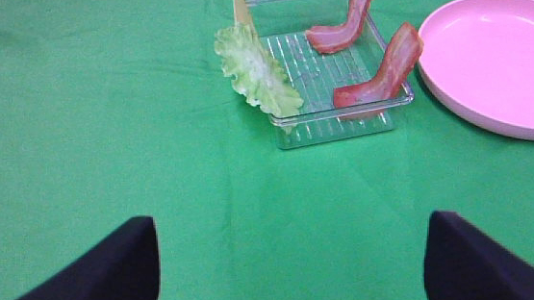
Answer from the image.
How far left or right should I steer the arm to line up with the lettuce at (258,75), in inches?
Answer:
0.9 inches to the left
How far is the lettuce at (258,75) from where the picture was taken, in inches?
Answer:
16.9 inches
